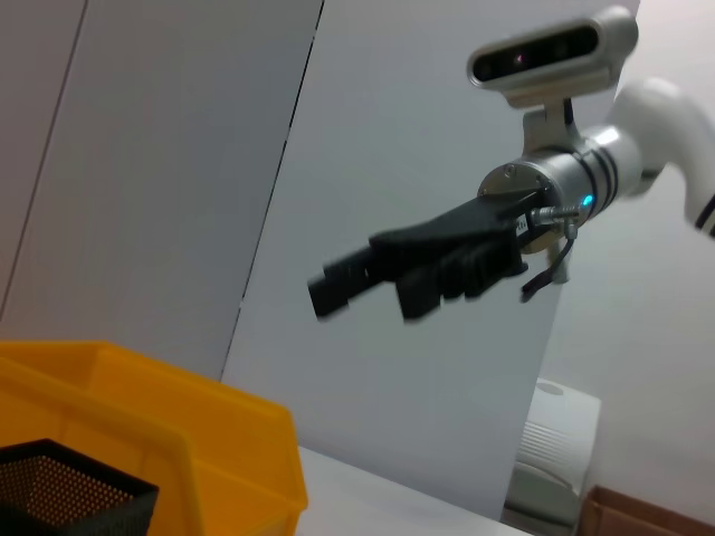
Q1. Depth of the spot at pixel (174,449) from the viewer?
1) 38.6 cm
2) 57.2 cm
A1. 1) 38.6 cm

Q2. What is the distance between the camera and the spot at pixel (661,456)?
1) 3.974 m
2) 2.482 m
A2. 2) 2.482 m

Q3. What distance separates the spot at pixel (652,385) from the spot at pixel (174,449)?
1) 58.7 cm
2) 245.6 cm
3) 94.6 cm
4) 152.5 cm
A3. 2) 245.6 cm

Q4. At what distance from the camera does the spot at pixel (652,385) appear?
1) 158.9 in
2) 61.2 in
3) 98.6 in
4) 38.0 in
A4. 3) 98.6 in

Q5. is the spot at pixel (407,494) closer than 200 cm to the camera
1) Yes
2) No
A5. 1) Yes

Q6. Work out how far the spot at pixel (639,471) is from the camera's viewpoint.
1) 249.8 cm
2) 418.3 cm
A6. 1) 249.8 cm

